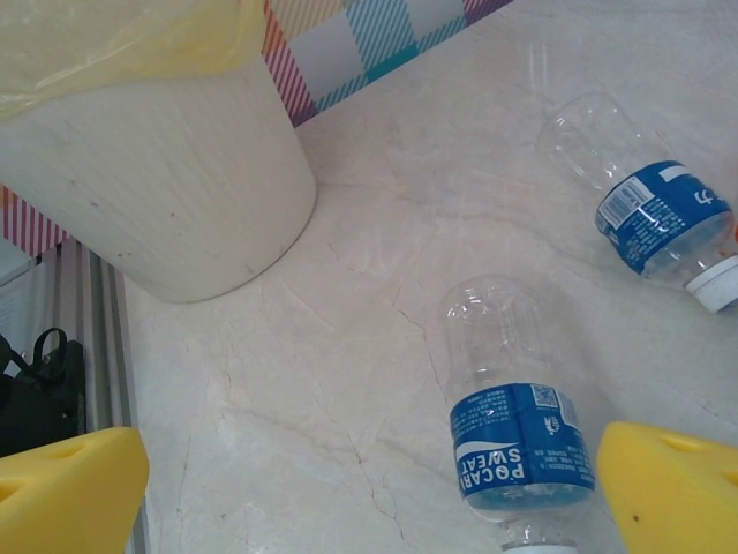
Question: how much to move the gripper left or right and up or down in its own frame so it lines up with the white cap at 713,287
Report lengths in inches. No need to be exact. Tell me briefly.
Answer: Move 8 in to the right and 2 in down.

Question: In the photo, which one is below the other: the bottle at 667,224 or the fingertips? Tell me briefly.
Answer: The fingertips appear below the bottle at 667,224 in the photo.

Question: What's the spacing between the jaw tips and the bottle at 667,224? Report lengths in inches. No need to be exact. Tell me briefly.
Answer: approx 10 in

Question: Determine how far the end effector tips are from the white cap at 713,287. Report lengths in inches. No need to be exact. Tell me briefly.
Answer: About 10 in straight-line.

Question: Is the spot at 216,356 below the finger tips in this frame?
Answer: No.

